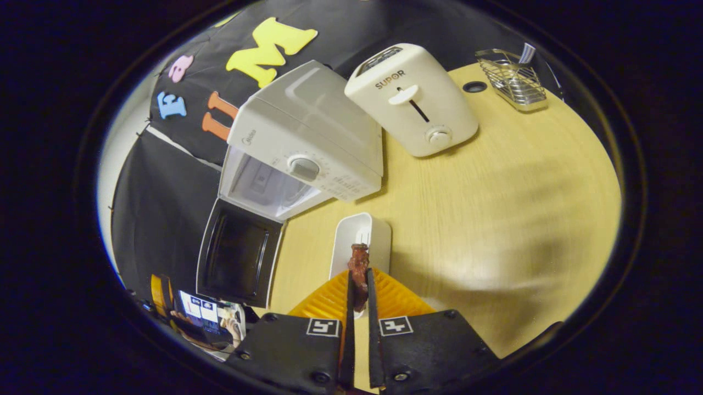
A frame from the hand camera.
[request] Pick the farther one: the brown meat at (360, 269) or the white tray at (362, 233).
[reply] The white tray
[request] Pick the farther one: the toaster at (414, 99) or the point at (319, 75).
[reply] The point at (319, 75)
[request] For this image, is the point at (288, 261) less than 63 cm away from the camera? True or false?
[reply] True
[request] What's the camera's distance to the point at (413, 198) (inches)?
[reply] ~9.3 in
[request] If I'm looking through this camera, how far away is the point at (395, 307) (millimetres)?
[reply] ~80 mm
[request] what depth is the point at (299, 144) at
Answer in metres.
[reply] ~0.187 m
